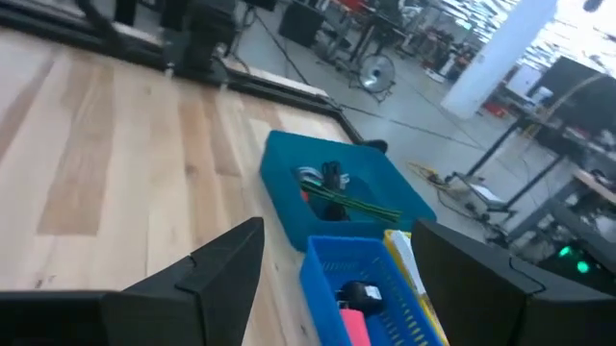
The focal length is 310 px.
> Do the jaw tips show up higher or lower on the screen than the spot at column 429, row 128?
The jaw tips are lower in the frame.
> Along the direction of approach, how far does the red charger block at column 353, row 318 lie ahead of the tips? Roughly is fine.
I'd say 15 centimetres.
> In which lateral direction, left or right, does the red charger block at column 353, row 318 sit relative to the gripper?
I'd say right.
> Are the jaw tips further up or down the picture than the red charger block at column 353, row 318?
In the picture, the jaw tips appear further up.
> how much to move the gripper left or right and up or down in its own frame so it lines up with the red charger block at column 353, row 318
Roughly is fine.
It's 3 centimetres to the right and 19 centimetres down.
